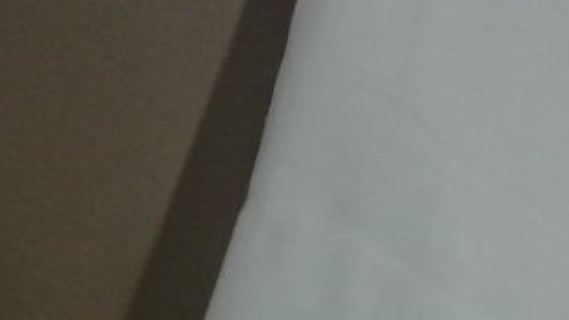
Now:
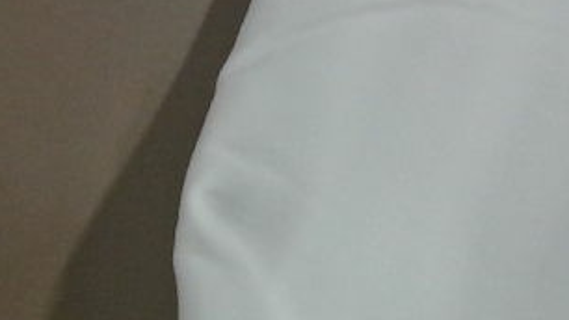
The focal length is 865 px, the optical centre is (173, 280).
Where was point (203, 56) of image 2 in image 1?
[276, 22]
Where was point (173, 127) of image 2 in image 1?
[247, 103]
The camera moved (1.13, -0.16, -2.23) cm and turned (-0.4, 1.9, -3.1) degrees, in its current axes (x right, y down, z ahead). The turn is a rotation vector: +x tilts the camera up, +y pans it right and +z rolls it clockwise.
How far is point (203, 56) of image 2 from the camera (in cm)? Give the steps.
In image 1: (276, 22)
Lens distortion: small
With the camera's turn undone = (276, 22) rotated by (0.4, -1.9, 3.1) degrees = (261, 22)
Parallax in x = 261 - 203 = 58 px
Pixels from centre = 261 - 173 = 88 px
Depth = (focal length × move right - pixels from centre × move ahead) / parallax = (865 × 1.13 - 88 × (-2.23)) / 58 = (977.45 - (-196.24)) / 58 = 1173.69 / 58 = 20.2 cm
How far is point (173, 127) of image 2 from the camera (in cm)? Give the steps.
In image 1: (247, 103)
Lens distortion: small
With the camera's turn undone = (247, 103) rotated by (0.4, -1.9, 3.1) degrees = (228, 101)
Parallax in x = 228 - 173 = 55 px
Pixels from centre = 228 - 173 = 55 px
Depth = (focal length × move right - pixels from centre × move ahead) / parallax = (865 × 1.13 - 55 × (-2.23)) / 55 = (977.45 - (-122.65)) / 55 = 1100.1 / 55 = 20.0 cm
